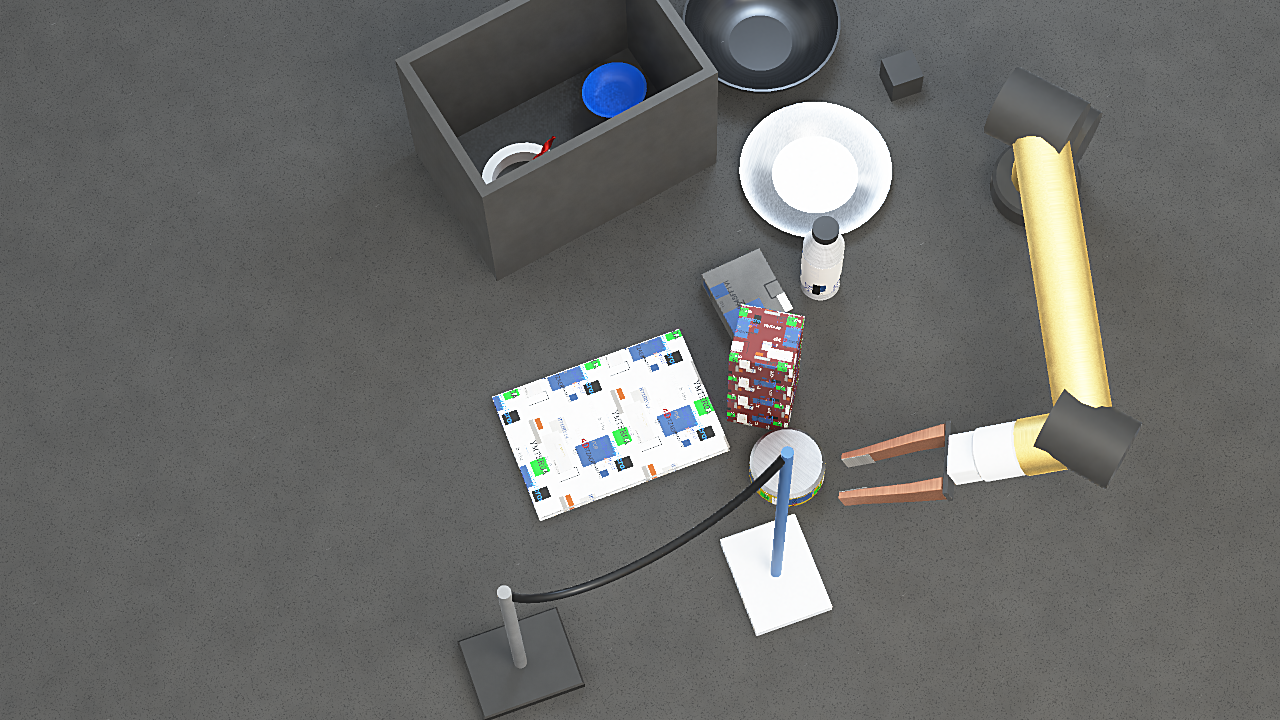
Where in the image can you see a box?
(764, 367)

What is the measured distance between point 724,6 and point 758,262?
35.2 cm

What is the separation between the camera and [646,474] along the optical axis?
2.814m

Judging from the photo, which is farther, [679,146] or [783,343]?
[679,146]

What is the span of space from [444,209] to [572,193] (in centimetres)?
20.1

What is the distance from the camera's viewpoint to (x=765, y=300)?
2.875 meters

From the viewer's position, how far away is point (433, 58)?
280.5cm

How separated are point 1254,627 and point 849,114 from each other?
0.761 metres

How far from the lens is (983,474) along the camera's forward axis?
262.9 cm

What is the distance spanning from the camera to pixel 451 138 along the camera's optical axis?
2.747 m

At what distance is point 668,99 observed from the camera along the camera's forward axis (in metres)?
2.763

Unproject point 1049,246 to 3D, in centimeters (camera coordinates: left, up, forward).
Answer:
(-42.7, 11.8, 260.9)

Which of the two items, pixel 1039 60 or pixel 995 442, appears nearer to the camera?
pixel 995 442

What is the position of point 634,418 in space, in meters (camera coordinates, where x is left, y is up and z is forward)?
(0.006, -0.066, 2.840)

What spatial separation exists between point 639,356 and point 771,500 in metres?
0.230

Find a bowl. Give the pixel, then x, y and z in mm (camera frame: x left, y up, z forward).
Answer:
(613, 89), at (31, 321, 2965)

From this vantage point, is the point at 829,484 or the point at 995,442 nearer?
the point at 995,442

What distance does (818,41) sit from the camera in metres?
3.015

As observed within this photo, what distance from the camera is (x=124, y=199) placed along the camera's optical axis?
2.973 m
